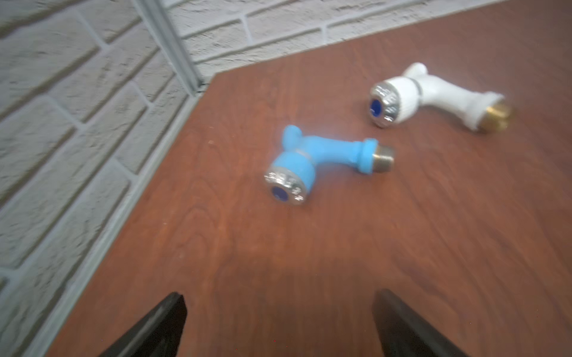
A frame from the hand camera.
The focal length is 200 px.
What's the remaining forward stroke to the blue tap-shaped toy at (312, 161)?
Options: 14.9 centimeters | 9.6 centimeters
9.6 centimeters
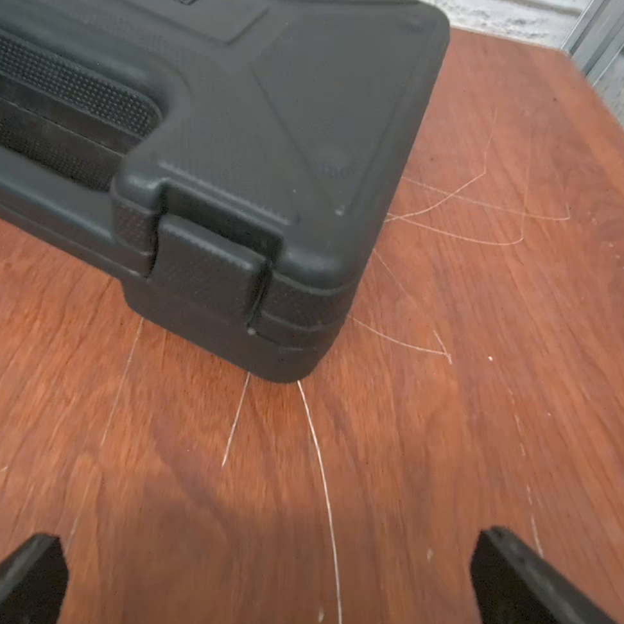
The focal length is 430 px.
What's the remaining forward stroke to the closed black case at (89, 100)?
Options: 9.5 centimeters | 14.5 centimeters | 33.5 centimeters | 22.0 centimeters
9.5 centimeters
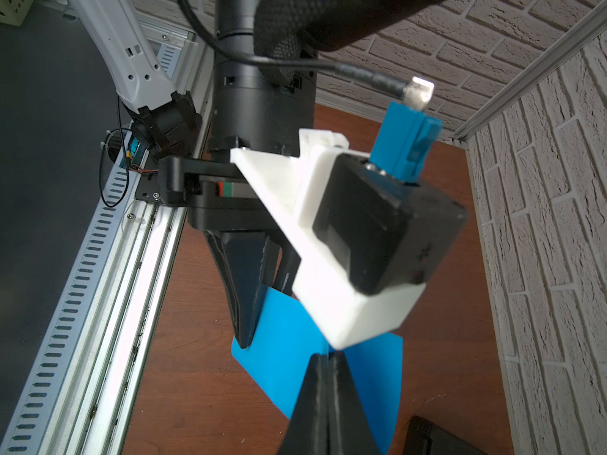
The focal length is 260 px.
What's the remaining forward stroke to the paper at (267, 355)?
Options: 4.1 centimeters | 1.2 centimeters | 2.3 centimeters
4.1 centimeters
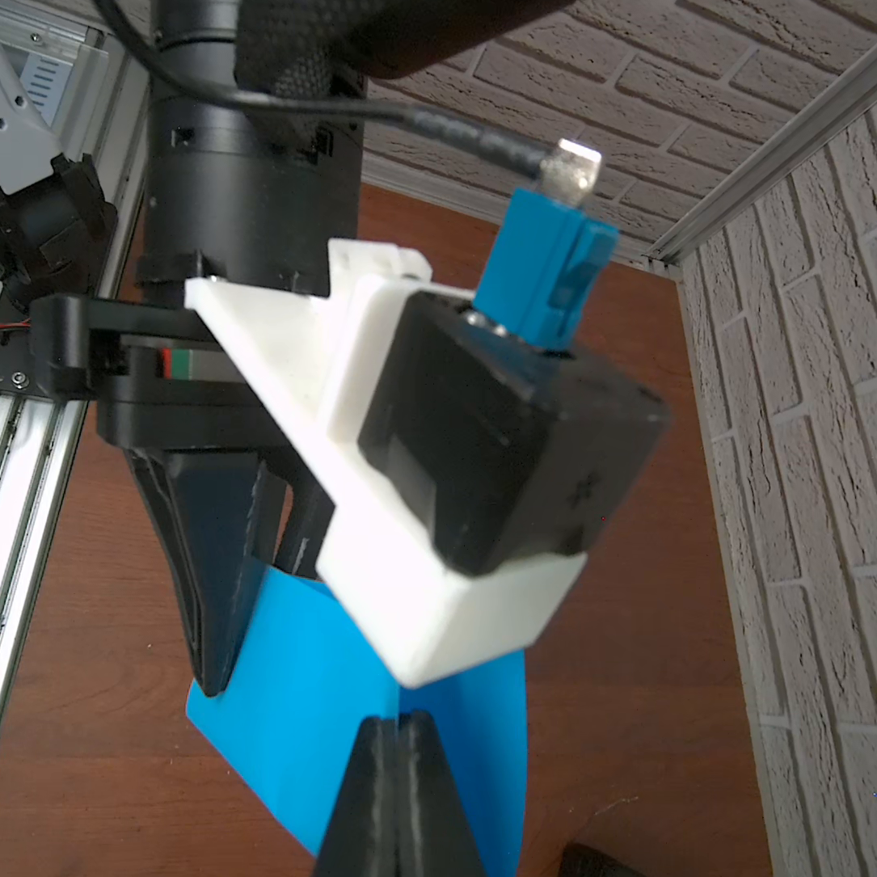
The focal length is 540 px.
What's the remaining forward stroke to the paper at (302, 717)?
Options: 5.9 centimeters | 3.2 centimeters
3.2 centimeters
